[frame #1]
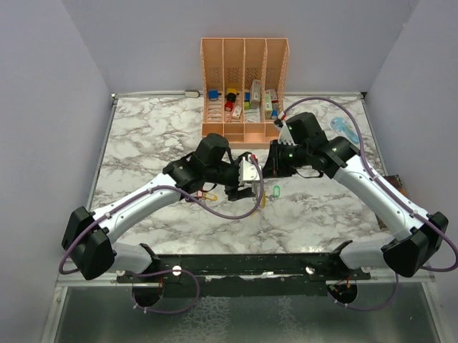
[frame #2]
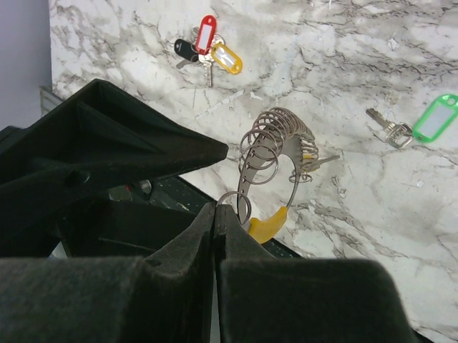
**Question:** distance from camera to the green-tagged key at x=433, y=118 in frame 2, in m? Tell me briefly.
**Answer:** The depth is 0.262 m.

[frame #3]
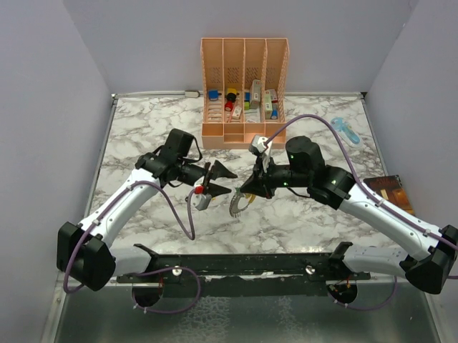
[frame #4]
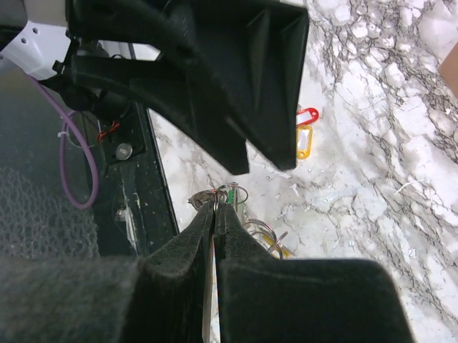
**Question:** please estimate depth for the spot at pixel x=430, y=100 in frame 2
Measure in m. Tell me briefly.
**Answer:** It's 0.261 m away.

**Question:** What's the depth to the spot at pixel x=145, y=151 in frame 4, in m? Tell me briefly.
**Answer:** Roughly 0.459 m from the viewpoint.

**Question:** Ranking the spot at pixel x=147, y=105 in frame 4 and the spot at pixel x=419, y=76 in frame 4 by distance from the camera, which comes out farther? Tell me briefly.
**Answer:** The spot at pixel x=419, y=76 in frame 4 is farther.

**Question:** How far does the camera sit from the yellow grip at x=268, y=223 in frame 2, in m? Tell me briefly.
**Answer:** I'd estimate 0.194 m.

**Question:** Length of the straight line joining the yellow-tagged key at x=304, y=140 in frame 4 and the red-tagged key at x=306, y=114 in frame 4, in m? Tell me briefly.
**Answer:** About 0.041 m.

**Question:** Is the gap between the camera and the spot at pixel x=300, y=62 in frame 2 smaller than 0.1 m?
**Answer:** Nope.

